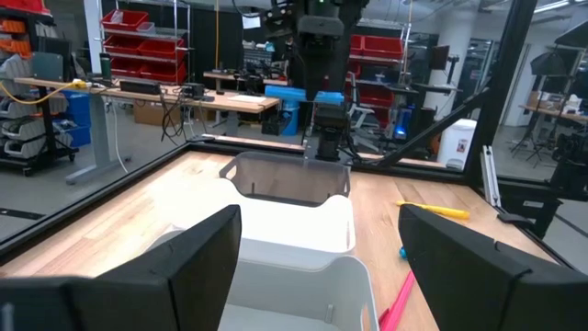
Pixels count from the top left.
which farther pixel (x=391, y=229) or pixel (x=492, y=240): pixel (x=391, y=229)
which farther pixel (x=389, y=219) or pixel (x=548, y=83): pixel (x=548, y=83)
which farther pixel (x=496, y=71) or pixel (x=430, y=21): pixel (x=430, y=21)
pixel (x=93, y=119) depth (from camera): 2504mm
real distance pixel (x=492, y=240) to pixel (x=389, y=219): 480mm
